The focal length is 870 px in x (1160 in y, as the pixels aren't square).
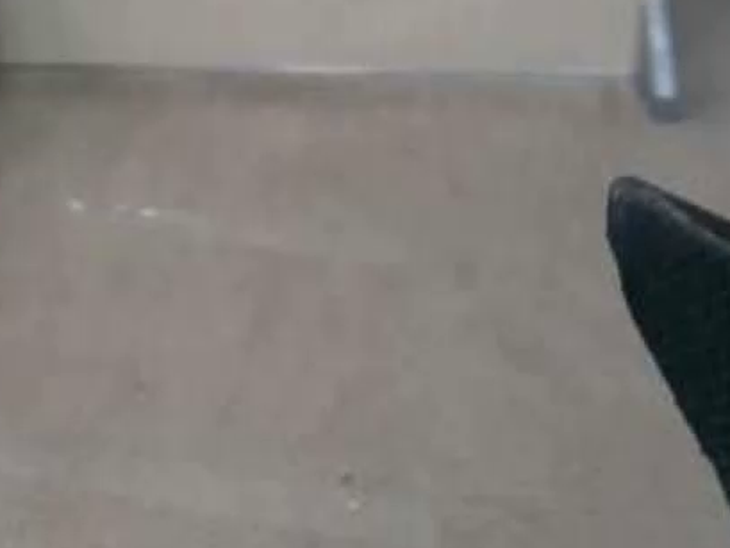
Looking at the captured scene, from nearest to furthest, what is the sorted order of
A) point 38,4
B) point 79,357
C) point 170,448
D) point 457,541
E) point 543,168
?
1. point 457,541
2. point 170,448
3. point 79,357
4. point 543,168
5. point 38,4

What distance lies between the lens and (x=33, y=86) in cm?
148.9

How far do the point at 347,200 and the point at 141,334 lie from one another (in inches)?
13.30

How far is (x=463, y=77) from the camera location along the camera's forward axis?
1472mm

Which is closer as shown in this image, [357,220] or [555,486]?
[555,486]

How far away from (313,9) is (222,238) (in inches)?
18.52

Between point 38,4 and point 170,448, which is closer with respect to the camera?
point 170,448

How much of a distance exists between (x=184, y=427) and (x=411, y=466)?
0.719 feet

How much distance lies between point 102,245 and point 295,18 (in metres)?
0.523

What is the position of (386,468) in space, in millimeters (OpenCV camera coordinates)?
(15, 134, 825)

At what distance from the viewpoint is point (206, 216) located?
1.150m

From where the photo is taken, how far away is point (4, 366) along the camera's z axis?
0.913 metres

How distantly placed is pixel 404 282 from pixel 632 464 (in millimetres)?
304

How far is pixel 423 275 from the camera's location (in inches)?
41.56

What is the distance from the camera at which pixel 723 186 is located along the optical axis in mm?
1213

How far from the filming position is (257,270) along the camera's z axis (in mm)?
1065

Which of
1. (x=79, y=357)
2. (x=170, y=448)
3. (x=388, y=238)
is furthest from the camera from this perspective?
(x=388, y=238)

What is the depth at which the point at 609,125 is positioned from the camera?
134.4 cm

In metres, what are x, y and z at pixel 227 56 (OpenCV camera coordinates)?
(-0.242, -0.285, 1.512)

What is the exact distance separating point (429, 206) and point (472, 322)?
0.213 m

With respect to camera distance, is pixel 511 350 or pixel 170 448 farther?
pixel 511 350

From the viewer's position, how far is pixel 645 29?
1.395 m

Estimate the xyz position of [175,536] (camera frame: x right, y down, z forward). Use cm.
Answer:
(-16.6, 17.3, 75.2)
